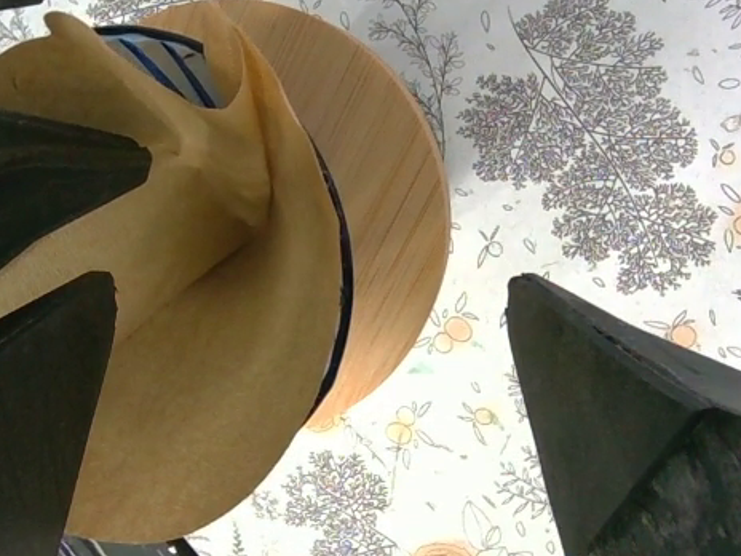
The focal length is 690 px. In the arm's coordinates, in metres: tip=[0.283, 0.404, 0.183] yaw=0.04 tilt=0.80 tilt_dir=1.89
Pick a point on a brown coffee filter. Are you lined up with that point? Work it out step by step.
Brown coffee filter: at (214, 242)
Spot straight below the gripper: (309, 287)
Error right in the image ≈ -0.023 m
Error up in the image ≈ 0.009 m
Image right, in the arm's axes = (cos(yaw), sin(yaw)) = (cos(0.04), sin(0.04)) = (0.999, 0.040)
Image up, in the arm's axes = (-sin(yaw), cos(yaw)) = (-0.040, 0.999)
Move = error right · image right + error up · image up = -0.023 · (0.999, 0.040) + 0.009 · (-0.040, 0.999) = (-0.023, 0.008) m
Goal = tip + move = (0.283, 0.404) + (-0.023, 0.008) = (0.260, 0.412) m
Length of the move = √((-0.023)² + 0.008²) = 0.024 m
Lined up (within 0.02 m)? 0.024 ≥ 0.02, so no
